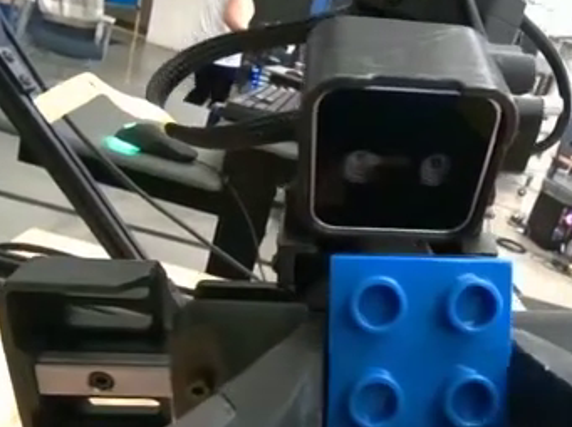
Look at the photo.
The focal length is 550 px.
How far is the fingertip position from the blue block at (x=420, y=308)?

1.7 centimeters

